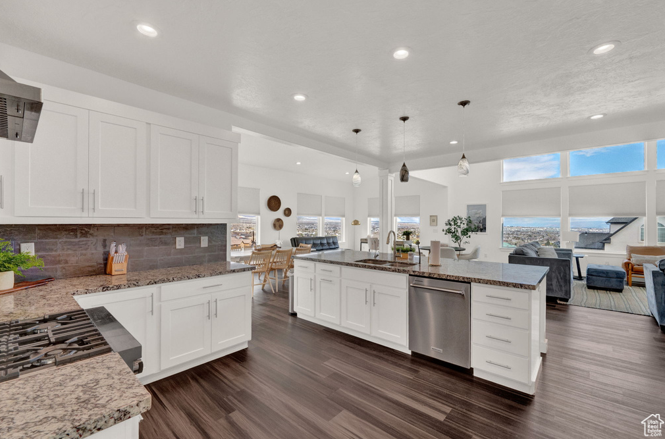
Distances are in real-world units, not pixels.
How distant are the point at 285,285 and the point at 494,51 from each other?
5.54 metres

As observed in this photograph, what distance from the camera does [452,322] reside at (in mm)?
2733

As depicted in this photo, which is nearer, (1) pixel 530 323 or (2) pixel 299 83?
(1) pixel 530 323

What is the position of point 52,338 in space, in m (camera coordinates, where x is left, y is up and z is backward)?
(1.15, -0.49, -1.20)

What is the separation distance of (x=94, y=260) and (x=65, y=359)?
1955 millimetres

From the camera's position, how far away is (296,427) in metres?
1.99

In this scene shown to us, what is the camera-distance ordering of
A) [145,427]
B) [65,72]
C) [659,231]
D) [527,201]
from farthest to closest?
[527,201] > [659,231] > [65,72] > [145,427]

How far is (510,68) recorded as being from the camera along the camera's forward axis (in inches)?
99.1

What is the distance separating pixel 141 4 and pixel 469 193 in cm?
961

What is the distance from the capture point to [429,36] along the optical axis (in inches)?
82.1

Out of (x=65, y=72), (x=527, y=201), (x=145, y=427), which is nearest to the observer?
(x=145, y=427)

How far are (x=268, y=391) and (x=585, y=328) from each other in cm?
411

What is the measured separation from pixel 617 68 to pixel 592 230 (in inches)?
272

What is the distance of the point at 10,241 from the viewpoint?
220 cm

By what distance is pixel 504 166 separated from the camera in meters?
9.00

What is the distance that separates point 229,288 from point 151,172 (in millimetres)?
1302

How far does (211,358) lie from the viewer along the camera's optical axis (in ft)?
9.40

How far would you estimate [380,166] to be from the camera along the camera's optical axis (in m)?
6.35

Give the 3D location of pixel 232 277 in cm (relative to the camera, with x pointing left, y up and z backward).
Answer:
(100, -58, -294)

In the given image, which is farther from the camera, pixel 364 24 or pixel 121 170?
pixel 121 170

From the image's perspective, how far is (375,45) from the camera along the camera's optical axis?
7.18 feet

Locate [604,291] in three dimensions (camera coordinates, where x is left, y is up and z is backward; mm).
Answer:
(-5486, -1447, -5881)

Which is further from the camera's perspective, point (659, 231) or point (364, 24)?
point (659, 231)
